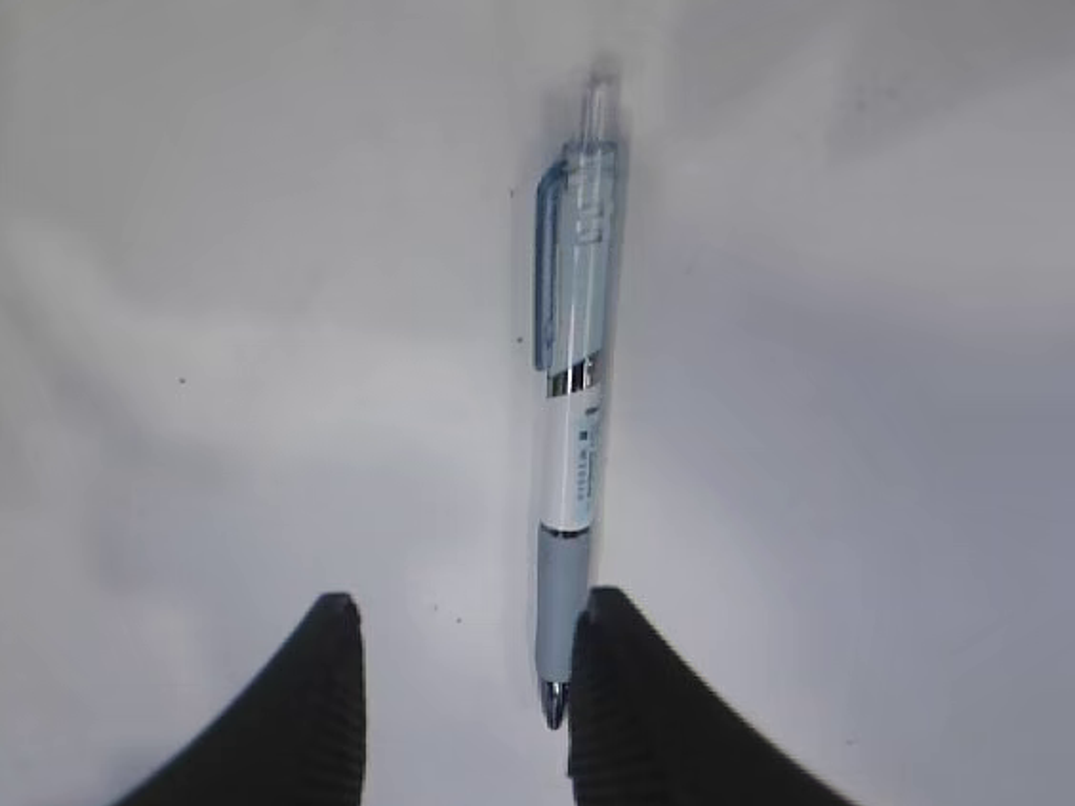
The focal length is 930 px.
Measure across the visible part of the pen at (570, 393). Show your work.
Physical span: about 13.8 cm
Edge pixels: (561, 721), (578, 136)
Span in the image = sqrt((578 - 561)^2 + (721 - 136)^2) = 585 px
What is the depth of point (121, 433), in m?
0.239
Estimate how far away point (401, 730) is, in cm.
25.2
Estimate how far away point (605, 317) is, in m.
0.197
